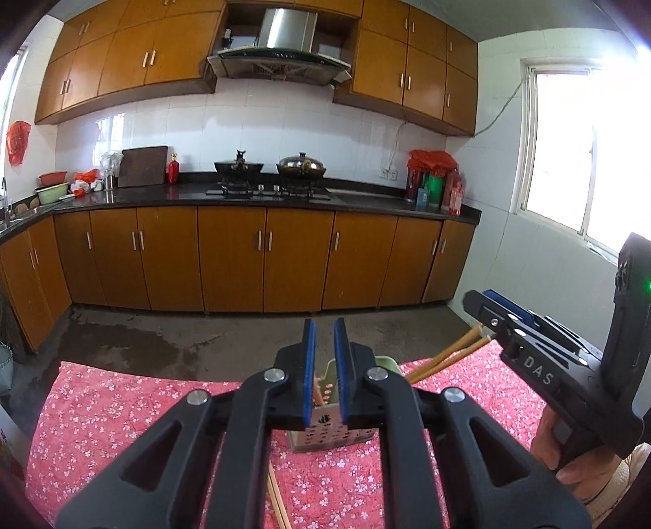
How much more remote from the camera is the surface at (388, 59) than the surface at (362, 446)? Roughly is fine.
0.9 m
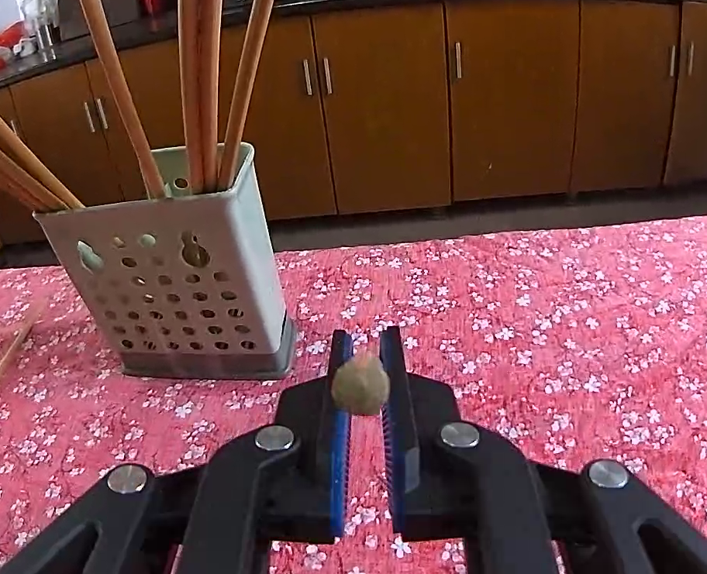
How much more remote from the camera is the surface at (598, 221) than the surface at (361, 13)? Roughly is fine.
0.3 m
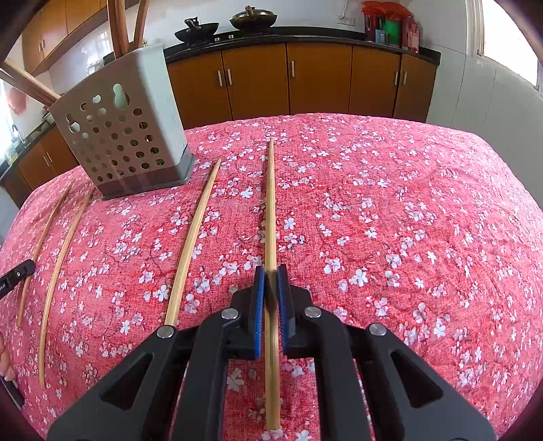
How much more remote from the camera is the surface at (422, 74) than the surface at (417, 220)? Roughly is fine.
0.8 m
